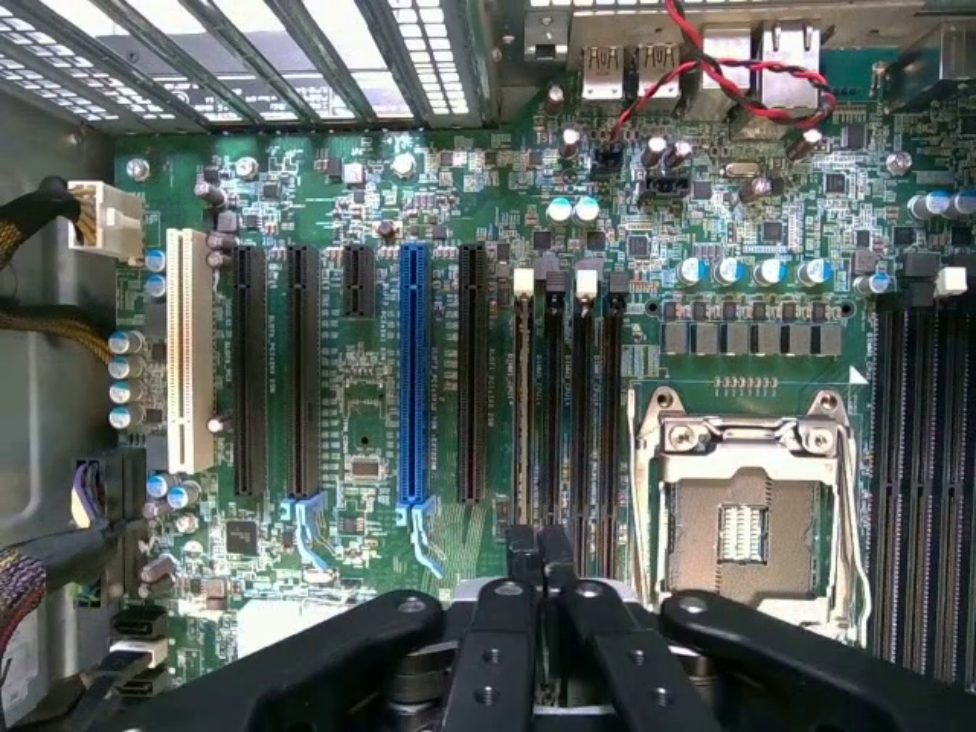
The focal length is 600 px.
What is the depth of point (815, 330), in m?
0.201
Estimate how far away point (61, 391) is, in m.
0.206
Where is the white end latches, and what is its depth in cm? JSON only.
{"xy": [523, 282], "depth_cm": 19.7}
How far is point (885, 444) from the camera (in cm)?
20.2
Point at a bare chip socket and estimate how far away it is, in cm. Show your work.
Position in the image: (748, 517)
Edges: (660, 510), (855, 514)
Span in pixels = √((855 − 660)² + (514 − 510)²) = 195 px
True span ≈ 6.6 cm
Distance from the camera = focal length × true span / span in pixels = 600 × 6.6 / 195 = 20.3 cm
